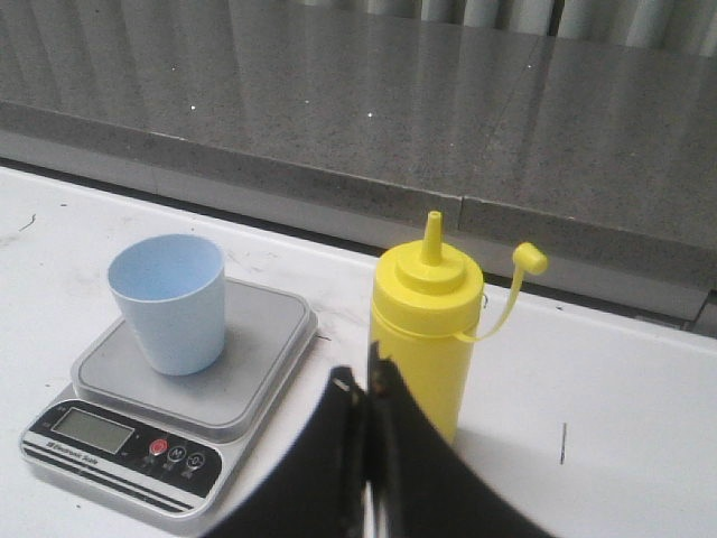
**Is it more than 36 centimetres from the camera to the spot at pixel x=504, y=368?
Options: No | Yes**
Yes

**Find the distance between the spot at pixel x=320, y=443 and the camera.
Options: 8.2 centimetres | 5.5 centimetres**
8.2 centimetres

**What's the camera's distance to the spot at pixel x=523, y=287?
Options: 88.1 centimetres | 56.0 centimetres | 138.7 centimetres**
56.0 centimetres

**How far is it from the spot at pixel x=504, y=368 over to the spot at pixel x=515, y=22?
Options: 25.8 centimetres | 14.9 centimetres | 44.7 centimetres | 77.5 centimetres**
77.5 centimetres

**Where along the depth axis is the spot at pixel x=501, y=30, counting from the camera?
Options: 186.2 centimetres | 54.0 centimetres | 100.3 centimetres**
100.3 centimetres

